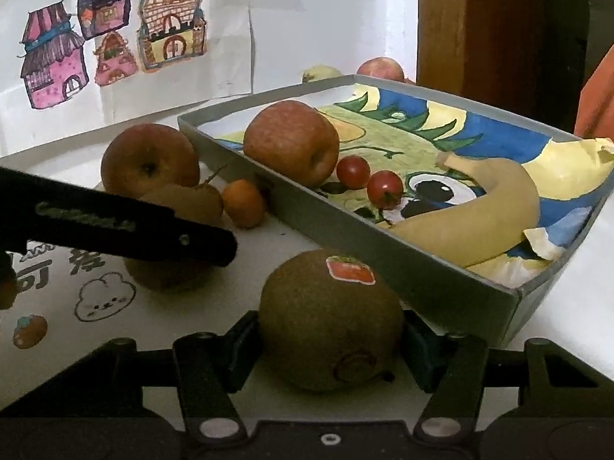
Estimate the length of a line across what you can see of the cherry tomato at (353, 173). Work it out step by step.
Real size ≈ 2.5 cm
Endpoints: (353, 155), (353, 189)
Size in the image = 189 − 155 = 34 px
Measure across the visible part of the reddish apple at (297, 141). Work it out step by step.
Real size ≈ 6.5 cm
Endpoints: (254, 118), (336, 162)
Size in the image = √((336 − 254)² + (162 − 118)²) = 93 px
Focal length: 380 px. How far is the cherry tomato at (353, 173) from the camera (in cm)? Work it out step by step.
Distance from the camera = focal length × real size / size in the image = 380 × 2.5 / 34 = 27.9 cm
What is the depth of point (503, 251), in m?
0.19
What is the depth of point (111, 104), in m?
0.35
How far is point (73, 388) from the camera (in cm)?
5.9
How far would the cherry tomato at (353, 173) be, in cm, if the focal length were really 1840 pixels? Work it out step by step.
Distance from the camera = focal length × real size / size in the image = 1840 × 2.5 / 34 = 135.3 cm
